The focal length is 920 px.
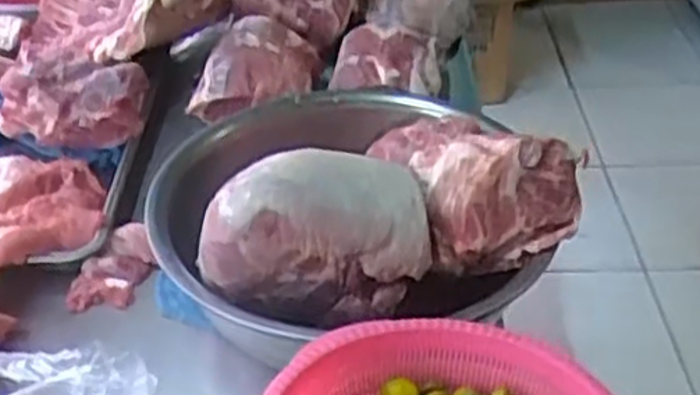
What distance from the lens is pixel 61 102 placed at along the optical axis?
1085mm

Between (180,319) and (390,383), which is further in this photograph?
(180,319)

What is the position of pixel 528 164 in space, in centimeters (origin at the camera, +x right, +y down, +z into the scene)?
(14.9, -2.7, 78.4)

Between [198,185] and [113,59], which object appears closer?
[198,185]

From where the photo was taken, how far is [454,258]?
796mm

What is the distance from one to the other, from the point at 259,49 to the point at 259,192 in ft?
1.549

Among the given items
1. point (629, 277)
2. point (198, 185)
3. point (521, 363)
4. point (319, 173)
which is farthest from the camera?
point (629, 277)

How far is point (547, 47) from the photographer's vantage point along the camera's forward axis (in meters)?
2.770

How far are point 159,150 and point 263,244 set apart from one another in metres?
0.479

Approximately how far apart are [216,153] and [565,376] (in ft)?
1.480

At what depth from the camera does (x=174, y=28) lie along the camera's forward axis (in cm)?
122.0

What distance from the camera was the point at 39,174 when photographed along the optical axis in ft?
3.349

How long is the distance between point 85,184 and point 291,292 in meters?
0.370

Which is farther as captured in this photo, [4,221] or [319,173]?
[4,221]

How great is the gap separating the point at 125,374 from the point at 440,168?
0.323 meters

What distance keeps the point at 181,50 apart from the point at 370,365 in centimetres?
79.9

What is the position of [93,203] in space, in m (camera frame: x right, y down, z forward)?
(-0.285, 0.007, 1.017)

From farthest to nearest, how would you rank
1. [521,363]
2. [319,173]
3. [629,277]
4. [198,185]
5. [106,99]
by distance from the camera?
[629,277] → [106,99] → [198,185] → [319,173] → [521,363]

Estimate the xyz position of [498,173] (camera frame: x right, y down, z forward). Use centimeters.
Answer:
(12.3, -2.0, 77.7)

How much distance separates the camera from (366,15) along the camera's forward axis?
51.27 inches

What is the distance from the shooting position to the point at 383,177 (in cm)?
79.9

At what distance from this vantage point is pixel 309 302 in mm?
792

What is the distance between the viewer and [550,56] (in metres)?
2.776
